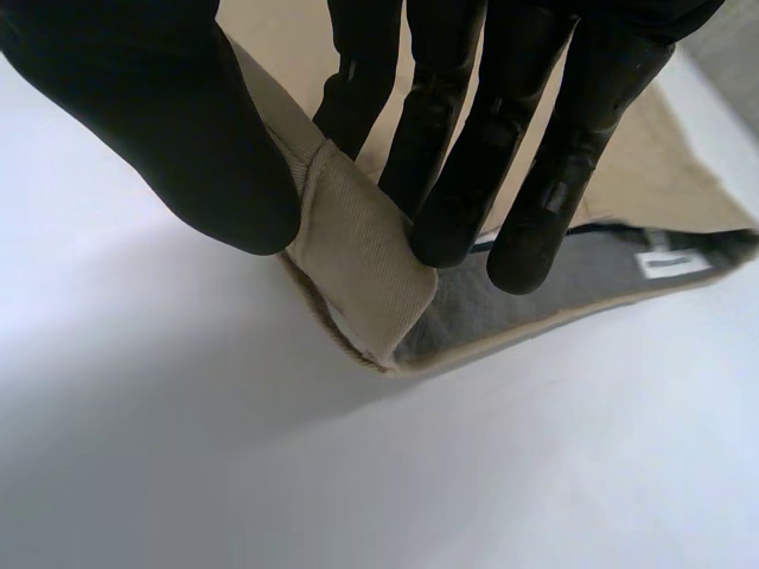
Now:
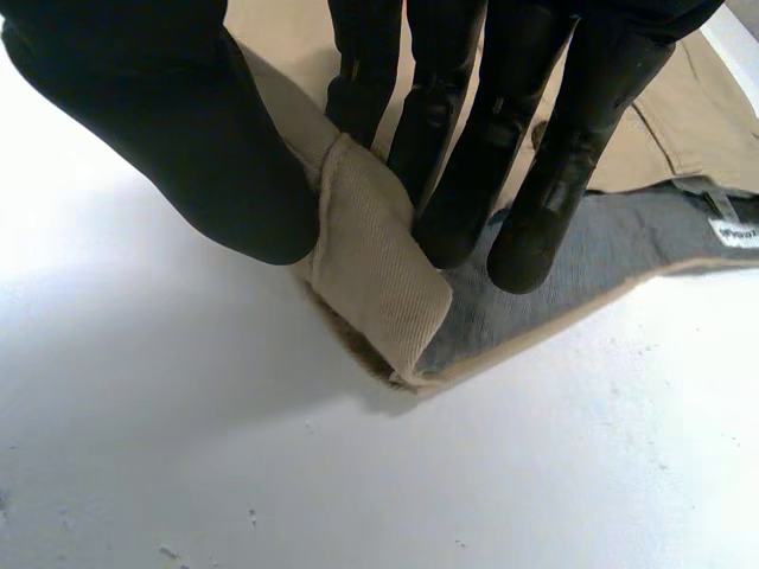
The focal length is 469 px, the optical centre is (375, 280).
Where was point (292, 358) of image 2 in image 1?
[67, 491]
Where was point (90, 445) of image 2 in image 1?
out of view
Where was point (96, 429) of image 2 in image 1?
out of view
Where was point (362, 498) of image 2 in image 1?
out of view
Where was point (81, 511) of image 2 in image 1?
out of view
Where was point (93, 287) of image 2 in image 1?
out of view
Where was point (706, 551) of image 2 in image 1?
out of view
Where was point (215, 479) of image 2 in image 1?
out of view
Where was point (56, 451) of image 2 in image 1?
out of view
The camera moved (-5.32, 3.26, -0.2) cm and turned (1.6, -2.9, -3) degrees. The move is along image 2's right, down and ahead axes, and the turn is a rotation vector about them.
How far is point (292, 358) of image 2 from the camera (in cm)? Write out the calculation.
In image 1: (67, 491)
Lens distortion: small
Without the rotation = (67, 491) rotated by (-1.6, 2.9, 3) degrees = (86, 484)
Parallax in x = 86 − 292 = -206 px
Pixels from centre = 86 − 375 = -289 px
Depth = (focal length × move right − pixels from centre × move ahead) / parallax = (469 × (-5.32) − (-289) × (-0.2)) / (-206) = (-2495.08 − 57.8) / (-206) = -2552.88 / (-206) = 12.4 cm
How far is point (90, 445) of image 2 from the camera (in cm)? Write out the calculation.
In image 1: out of view, so can't triangulate
Depth by eye ≈ 9.7 cm
